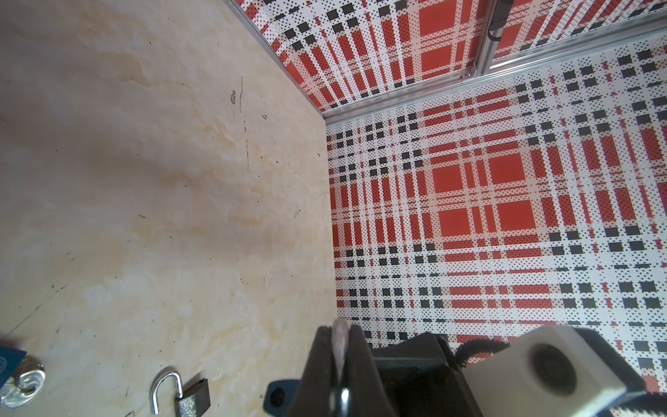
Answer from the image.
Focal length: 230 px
What depth would a depth sensor at the camera report for the point at (120, 352)? Tell me briefly.
Answer: The camera is 20.3 centimetres from the point at (120, 352).
distance from the point at (120, 352) to the point at (587, 214)? Tell me briefly.
Answer: About 83.9 centimetres apart.
Give me the direct distance from the point at (459, 116) to the point at (386, 124). Tell me briefly.
Answer: Estimated: 20.5 centimetres.
